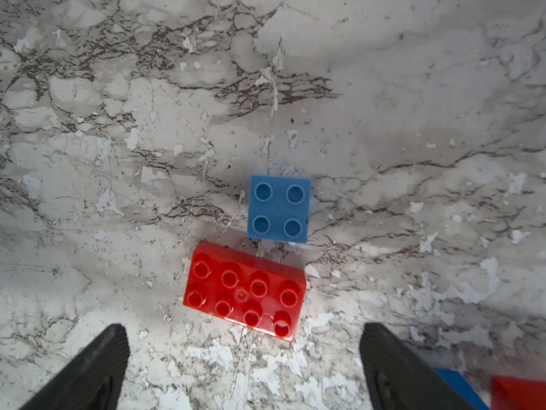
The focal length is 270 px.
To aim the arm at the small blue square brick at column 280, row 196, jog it 2.1 cm to the right and 2.1 cm up.
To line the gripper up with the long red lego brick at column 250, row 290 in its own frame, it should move 0.6 cm to the right and 2.5 cm down.
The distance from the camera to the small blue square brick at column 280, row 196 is 14.2 cm.
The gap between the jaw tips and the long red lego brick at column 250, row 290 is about 5.3 cm.
